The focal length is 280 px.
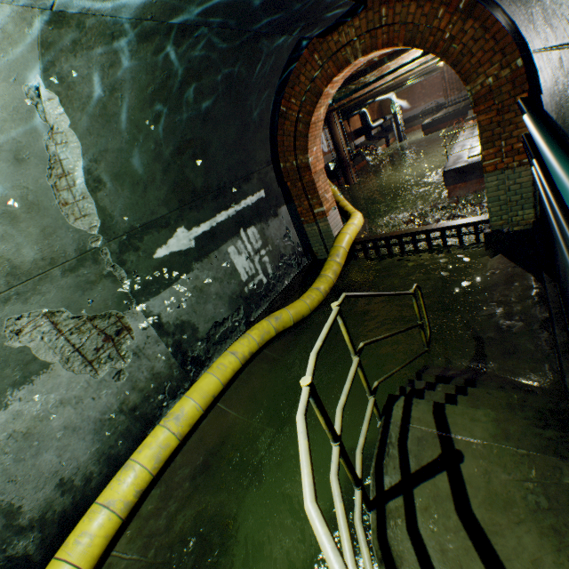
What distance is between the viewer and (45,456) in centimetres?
304

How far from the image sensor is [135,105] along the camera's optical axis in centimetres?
329

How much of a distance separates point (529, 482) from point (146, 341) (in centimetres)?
425

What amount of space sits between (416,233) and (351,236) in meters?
1.47

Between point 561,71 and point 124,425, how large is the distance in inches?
206

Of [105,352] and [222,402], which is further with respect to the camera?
[222,402]

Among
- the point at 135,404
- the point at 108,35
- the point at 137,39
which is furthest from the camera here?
the point at 135,404

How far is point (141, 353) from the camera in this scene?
13.3 ft

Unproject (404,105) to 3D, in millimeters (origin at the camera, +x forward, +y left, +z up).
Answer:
(41656, -17639, 26230)

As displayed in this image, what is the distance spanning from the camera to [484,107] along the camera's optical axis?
4.50m

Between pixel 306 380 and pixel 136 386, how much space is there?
337 cm

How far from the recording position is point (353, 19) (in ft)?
15.1

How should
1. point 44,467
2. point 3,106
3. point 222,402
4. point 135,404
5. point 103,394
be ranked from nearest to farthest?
point 3,106 → point 44,467 → point 103,394 → point 135,404 → point 222,402

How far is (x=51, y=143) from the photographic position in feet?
9.20

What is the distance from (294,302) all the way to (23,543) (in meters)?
4.67

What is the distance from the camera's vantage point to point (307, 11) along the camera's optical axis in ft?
12.0

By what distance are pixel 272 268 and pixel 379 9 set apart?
4.71m

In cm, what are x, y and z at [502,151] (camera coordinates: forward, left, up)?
(459, -352, 214)

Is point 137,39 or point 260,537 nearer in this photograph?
point 137,39

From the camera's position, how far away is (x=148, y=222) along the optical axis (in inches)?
163

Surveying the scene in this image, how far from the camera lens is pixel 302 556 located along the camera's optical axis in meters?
2.73

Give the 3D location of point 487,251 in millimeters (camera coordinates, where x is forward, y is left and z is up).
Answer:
(5551, -3964, 650)

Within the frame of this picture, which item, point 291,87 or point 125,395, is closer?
point 125,395
